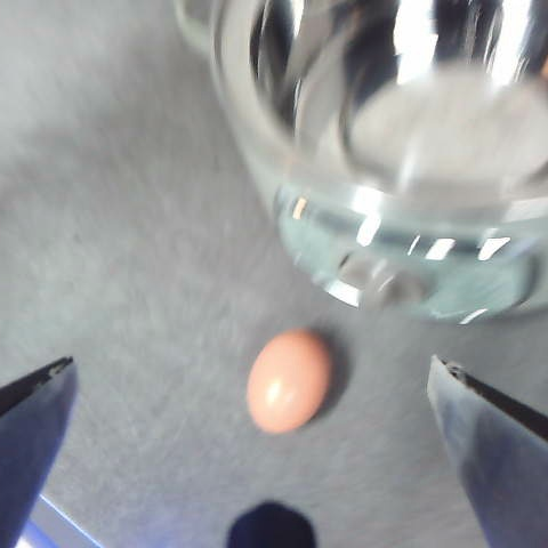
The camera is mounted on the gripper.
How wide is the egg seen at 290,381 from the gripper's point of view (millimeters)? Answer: 46
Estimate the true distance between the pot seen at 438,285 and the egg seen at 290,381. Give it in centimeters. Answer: 9.5
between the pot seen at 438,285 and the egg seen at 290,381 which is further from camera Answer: egg
